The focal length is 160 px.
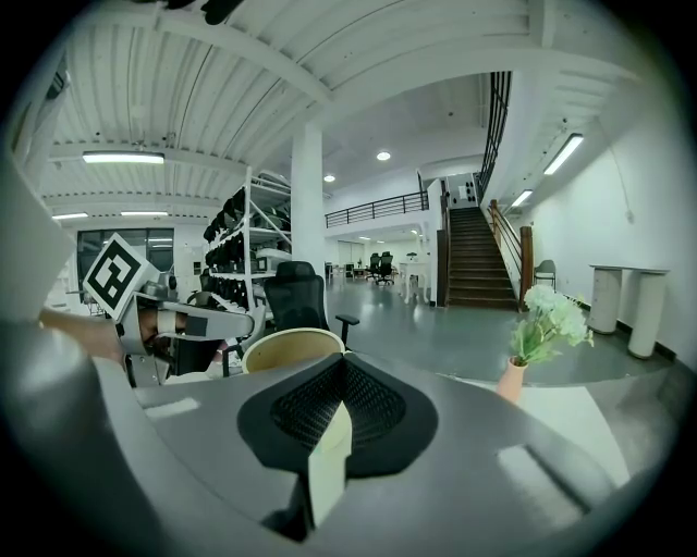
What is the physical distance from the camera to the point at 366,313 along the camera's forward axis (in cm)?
254.6

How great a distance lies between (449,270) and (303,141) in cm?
307.6

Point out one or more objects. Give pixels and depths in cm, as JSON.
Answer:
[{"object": "container", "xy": [289, 344], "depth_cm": 33.2}]

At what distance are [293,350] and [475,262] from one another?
139.17 inches

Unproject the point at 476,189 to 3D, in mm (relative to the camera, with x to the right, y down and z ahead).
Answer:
(4294, -2747, 4252)

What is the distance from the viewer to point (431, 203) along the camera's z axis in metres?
2.647

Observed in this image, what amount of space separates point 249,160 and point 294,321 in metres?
2.550

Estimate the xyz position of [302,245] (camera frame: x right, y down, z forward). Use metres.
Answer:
(-0.401, -0.251, 1.457)

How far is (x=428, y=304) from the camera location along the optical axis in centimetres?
268.1

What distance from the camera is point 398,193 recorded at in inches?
224.50

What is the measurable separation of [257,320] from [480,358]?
1.832 metres

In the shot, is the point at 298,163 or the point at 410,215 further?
the point at 410,215

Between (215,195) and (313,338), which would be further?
(215,195)

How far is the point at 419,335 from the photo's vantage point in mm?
1681

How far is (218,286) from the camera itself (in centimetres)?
184.9

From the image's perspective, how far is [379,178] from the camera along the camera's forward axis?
5.887m

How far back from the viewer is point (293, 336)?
33.6 centimetres
